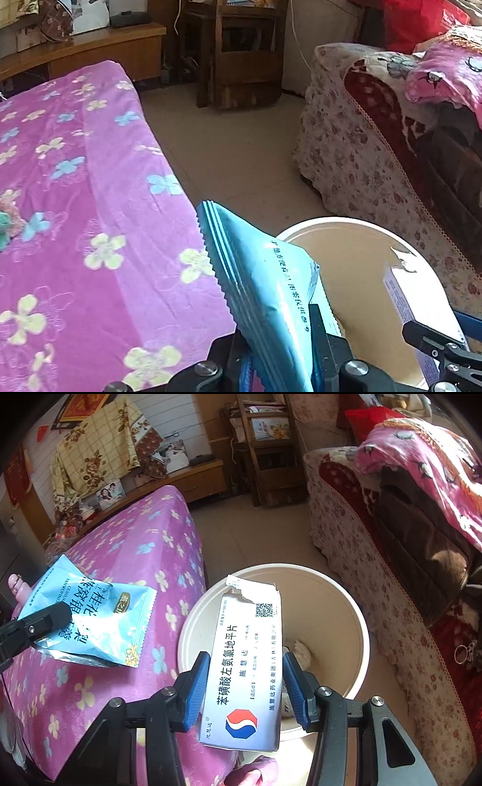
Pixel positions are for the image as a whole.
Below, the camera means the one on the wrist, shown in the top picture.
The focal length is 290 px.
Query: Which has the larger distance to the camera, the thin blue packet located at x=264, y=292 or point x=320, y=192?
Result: point x=320, y=192
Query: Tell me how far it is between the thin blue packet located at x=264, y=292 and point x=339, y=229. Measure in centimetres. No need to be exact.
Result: roughly 33 centimetres
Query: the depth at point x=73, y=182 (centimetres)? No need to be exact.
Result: 28 centimetres, roughly.
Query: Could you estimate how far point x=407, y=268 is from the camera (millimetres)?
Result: It's 207 millimetres away.
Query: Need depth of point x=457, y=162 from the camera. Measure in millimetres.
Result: Point x=457, y=162 sits about 423 millimetres away.
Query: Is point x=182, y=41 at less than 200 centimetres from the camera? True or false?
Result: True
